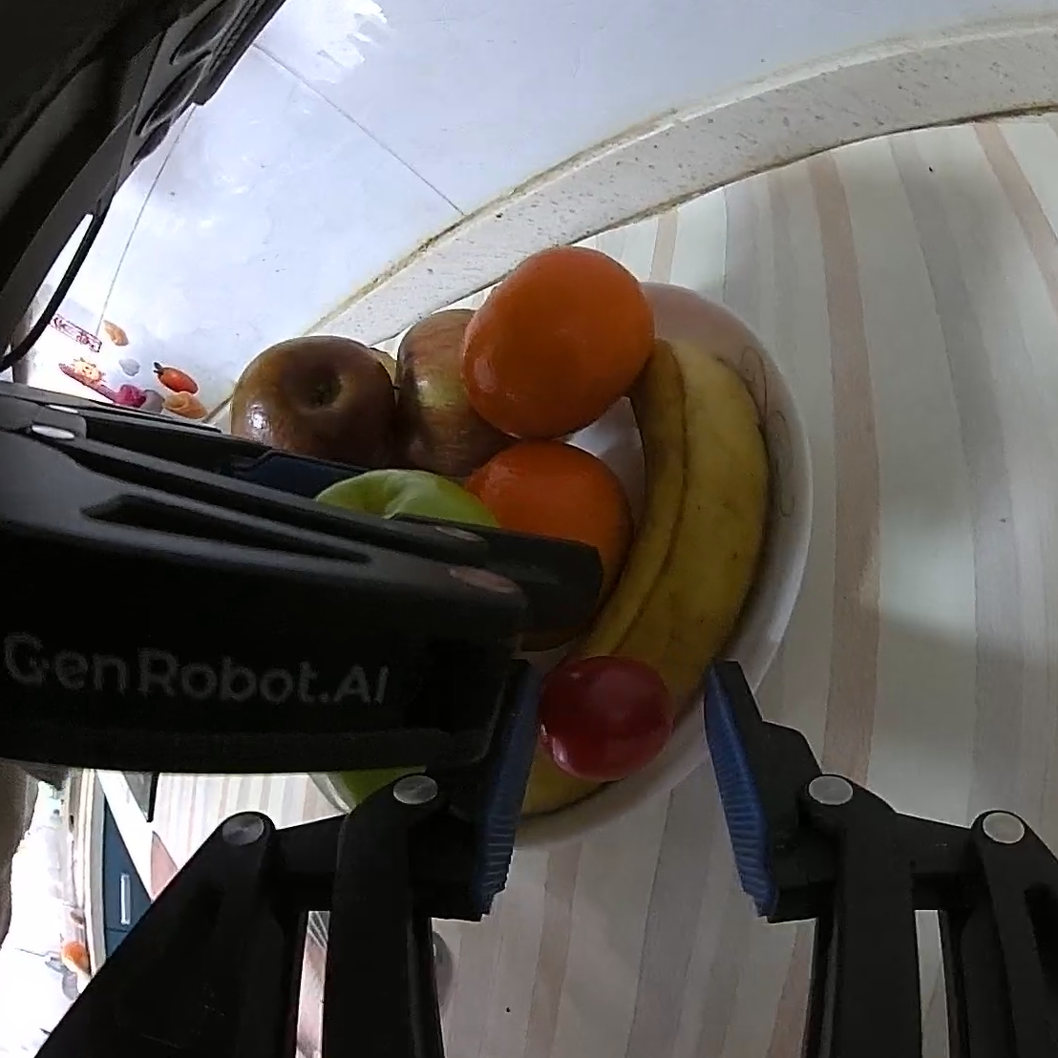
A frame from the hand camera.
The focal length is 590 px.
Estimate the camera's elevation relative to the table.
15.8 cm.
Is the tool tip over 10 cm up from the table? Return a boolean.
False.
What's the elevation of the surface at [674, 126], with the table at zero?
4.0 cm.
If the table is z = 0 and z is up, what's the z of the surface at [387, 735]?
12.5 cm.
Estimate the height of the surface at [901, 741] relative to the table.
0.0 cm.
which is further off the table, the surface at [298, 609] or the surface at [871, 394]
The surface at [298, 609].
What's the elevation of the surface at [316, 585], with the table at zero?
13.8 cm.
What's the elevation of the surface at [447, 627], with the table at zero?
12.4 cm.
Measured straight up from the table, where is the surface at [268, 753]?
13.6 cm.
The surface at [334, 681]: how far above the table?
13.3 cm.
